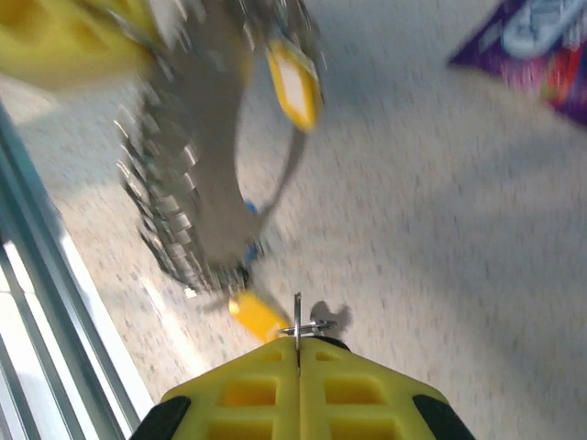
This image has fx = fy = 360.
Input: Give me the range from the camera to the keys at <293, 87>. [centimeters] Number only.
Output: 15.2
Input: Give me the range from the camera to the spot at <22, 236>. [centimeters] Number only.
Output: 31.9
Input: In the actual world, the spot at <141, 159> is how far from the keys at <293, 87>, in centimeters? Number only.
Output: 7.1
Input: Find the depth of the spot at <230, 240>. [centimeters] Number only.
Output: 18.2
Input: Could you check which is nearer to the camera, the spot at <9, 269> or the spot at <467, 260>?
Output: spot at <467, 260>
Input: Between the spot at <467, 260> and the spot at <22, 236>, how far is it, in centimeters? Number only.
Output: 37.3
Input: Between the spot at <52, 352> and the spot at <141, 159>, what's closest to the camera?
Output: spot at <141, 159>
